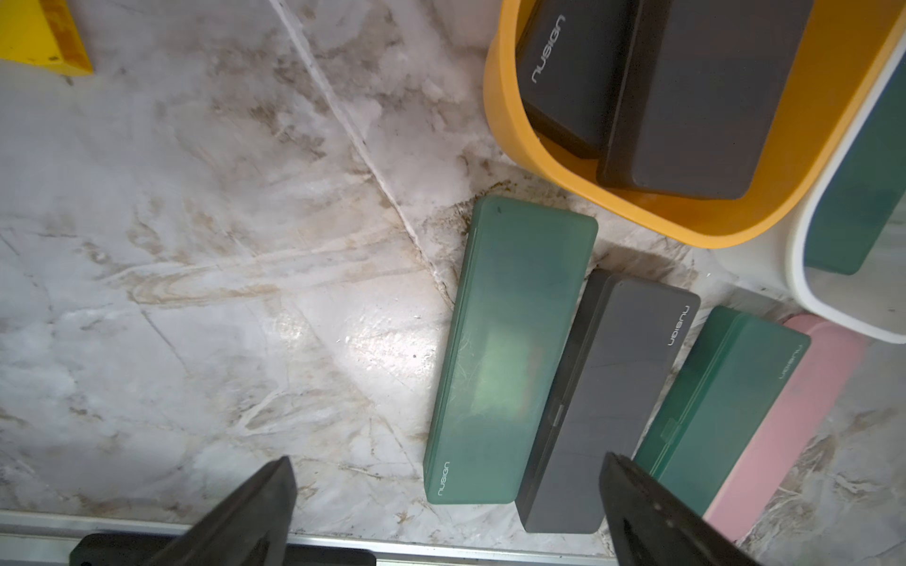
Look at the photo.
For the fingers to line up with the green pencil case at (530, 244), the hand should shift 4.6 centimeters right.
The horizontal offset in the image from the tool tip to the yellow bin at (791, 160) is 16.3 centimeters right.
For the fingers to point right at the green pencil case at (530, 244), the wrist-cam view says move up.
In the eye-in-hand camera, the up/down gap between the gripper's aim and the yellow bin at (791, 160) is 7.3 centimeters up.
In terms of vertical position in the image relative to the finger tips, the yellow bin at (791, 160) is further up.
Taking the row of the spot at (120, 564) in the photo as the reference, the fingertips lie above it.
